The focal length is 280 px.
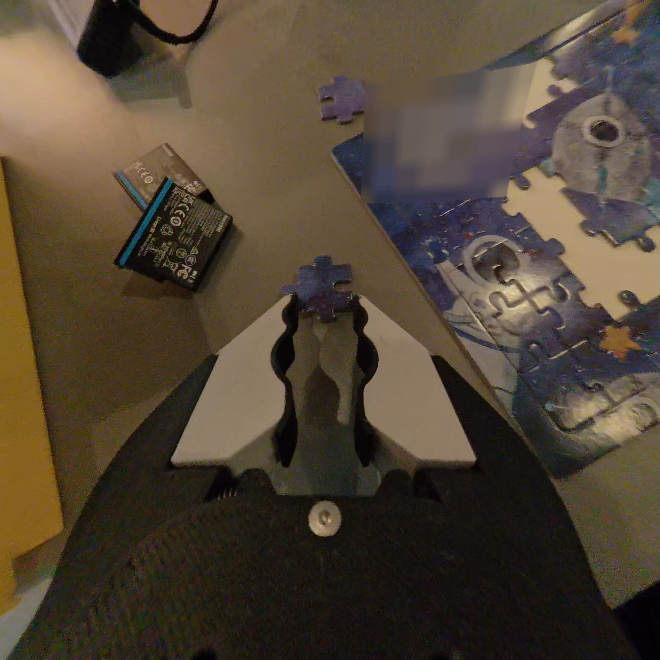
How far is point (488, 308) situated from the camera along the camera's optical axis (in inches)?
5.71

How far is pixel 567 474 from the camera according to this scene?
0.410 ft

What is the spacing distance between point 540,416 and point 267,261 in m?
0.163

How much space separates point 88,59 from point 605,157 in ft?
1.120

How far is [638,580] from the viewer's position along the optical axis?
114 millimetres

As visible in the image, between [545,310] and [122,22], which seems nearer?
[545,310]

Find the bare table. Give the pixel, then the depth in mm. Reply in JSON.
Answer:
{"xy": [267, 125], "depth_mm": 186}

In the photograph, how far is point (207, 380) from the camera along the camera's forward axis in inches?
3.36

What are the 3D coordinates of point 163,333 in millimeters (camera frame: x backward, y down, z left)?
(-160, 2, 97)

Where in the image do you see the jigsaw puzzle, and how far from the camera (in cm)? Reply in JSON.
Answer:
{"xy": [528, 321], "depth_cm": 14.1}

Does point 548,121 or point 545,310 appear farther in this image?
point 548,121

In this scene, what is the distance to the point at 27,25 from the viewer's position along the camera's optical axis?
0.235 meters

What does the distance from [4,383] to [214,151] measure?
17.7cm

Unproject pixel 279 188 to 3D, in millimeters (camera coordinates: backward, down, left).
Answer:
(-175, -89, 32)

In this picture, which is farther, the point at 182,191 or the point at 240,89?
the point at 240,89

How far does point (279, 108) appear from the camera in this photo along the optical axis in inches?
7.43

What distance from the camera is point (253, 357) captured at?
95 mm

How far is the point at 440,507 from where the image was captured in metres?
0.052

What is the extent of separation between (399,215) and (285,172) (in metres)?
0.078
